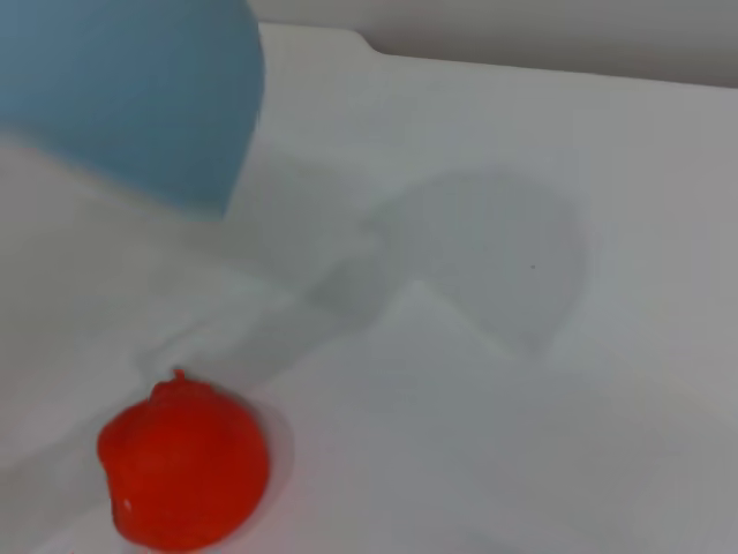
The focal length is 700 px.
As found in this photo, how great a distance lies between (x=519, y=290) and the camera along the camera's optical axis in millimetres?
360

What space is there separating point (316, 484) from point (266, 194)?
0.713 ft

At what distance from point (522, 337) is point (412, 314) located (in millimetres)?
61

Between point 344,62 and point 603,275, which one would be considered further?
point 344,62

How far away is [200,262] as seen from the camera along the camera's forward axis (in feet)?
1.503

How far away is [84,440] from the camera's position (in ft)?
1.317

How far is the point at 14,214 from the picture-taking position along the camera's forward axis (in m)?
0.584

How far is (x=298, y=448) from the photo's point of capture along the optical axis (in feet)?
1.135

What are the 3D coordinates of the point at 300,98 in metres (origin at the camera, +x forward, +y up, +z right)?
(0.532, 0.137, -0.058)

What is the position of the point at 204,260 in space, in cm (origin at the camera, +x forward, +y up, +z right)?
(45.7, 1.2, -11.3)

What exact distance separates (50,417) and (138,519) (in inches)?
5.07

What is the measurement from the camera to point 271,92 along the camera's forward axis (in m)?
0.552

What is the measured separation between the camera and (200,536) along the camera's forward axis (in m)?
0.334

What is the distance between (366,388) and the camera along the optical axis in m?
0.352

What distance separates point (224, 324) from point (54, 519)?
13.5cm

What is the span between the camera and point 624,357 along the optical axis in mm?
318

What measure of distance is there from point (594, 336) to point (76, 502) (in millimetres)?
283

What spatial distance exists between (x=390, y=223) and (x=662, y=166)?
15.3 centimetres

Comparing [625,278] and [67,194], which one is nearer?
[625,278]

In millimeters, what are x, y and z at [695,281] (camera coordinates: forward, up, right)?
(330, -1, 149)
